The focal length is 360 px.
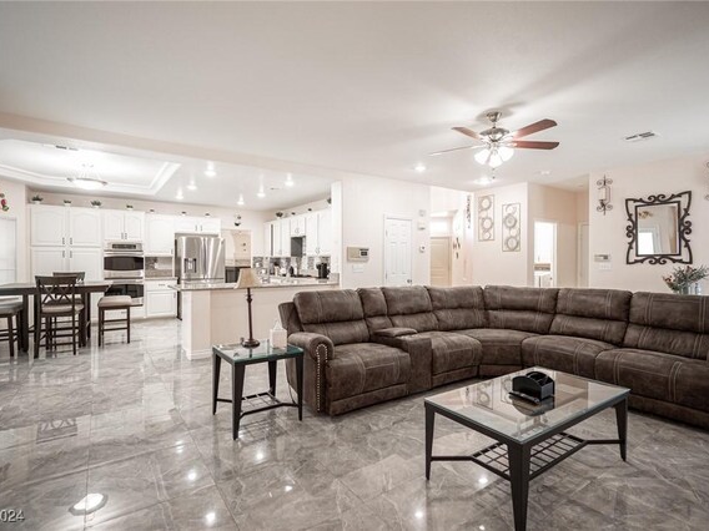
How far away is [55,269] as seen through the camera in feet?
22.2

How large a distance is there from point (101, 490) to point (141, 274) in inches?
256

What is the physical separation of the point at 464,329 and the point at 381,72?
2.99 metres

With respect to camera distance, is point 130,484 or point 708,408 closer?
point 130,484

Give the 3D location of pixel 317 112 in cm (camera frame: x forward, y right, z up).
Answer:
(346, -35, 145)

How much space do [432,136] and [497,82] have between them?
1256 mm

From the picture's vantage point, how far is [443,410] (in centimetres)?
206

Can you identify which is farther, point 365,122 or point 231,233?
point 231,233

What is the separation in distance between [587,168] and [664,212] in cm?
116

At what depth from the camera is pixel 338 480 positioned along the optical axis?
2119 mm

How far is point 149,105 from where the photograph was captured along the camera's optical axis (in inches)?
129

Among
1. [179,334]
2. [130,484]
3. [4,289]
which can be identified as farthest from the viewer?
[179,334]

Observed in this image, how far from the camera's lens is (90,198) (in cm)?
743

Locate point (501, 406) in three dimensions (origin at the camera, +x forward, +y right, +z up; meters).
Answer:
(2.12, 0.85, -0.83)

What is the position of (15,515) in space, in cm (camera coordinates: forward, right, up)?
(181, -169, -125)

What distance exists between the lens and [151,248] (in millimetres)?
7839

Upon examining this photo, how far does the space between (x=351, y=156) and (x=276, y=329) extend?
283 cm

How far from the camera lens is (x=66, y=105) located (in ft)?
10.7

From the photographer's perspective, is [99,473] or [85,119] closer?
[99,473]

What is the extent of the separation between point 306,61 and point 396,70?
0.66 metres

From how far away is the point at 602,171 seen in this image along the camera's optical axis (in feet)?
18.5

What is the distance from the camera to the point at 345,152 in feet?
15.6

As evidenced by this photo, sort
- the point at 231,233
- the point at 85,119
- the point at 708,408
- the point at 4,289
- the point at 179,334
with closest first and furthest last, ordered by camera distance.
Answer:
1. the point at 708,408
2. the point at 85,119
3. the point at 4,289
4. the point at 179,334
5. the point at 231,233
